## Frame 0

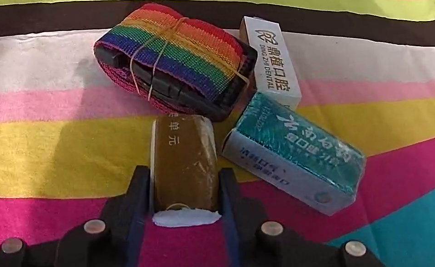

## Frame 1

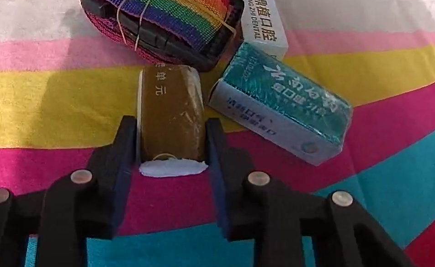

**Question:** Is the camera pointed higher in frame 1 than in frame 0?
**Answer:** no

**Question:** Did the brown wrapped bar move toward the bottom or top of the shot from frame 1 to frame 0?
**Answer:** bottom

